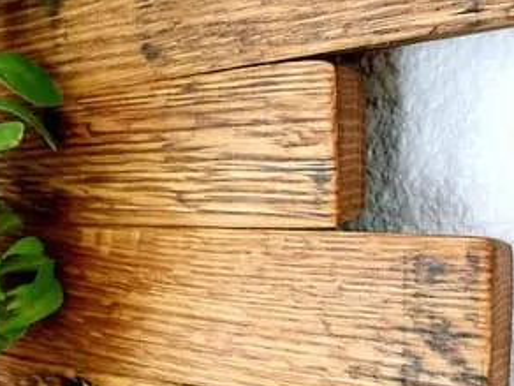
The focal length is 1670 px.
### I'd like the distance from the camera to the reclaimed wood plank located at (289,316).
83.4 cm

